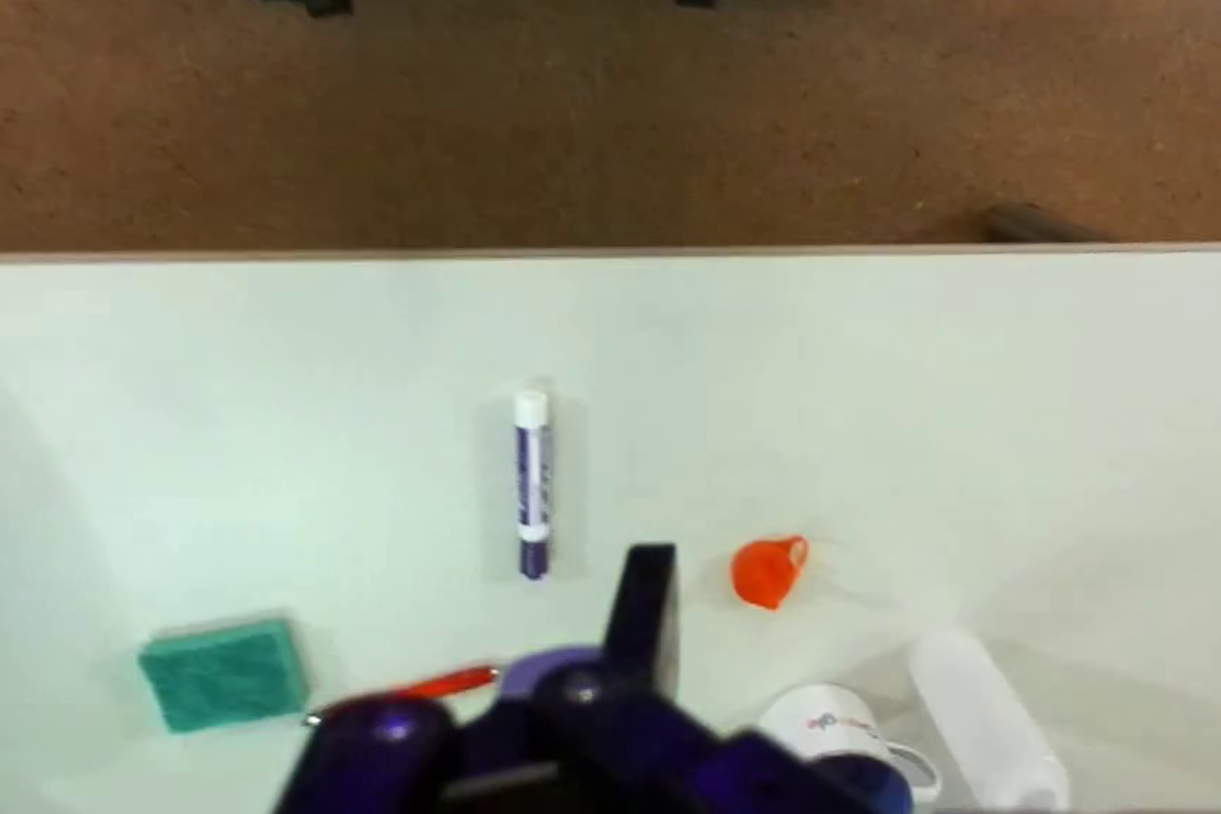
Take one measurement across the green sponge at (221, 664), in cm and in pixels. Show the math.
Real size ≈ 6.4 cm
Edges: (215, 627), (231, 725)
Size in the image = sqrt((231 - 215)^2 + (725 - 627)^2) = 99 px
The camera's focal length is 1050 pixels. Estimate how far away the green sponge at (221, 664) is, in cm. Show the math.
Distance = focal length * real size / size in the image = 1050 * 6.4 / 99 = 67.9 cm
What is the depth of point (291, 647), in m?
0.657
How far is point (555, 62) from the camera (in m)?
1.261
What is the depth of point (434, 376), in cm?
61.3
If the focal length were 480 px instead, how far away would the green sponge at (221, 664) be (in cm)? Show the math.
Distance = focal length * real size / size in the image = 480 * 6.4 / 99 = 31.0 cm
